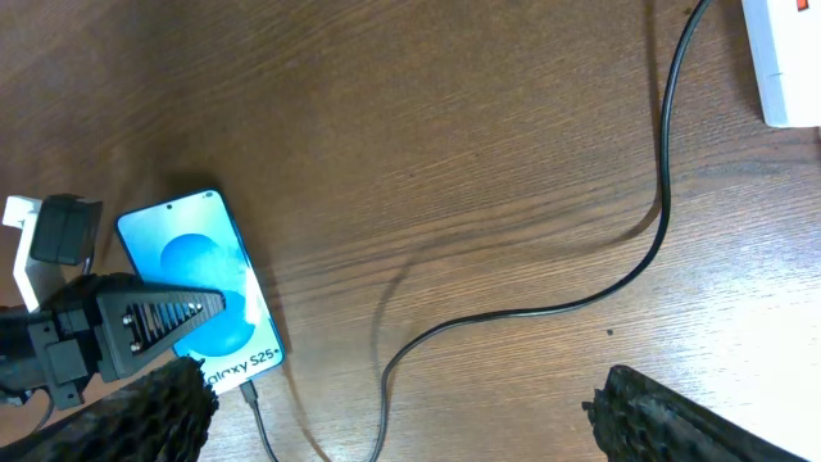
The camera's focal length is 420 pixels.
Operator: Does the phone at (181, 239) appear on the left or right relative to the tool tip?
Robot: Left.
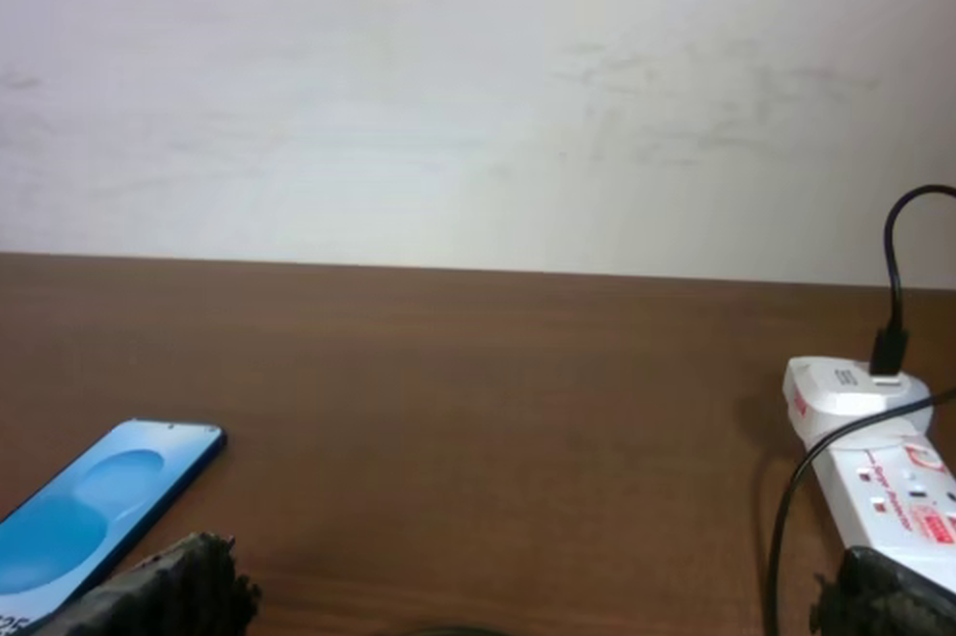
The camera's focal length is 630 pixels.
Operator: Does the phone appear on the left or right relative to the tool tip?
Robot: Left.
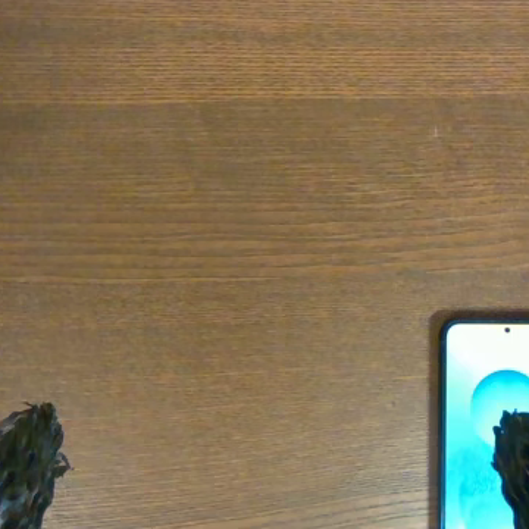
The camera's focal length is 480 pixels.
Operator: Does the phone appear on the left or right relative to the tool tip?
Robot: Right.
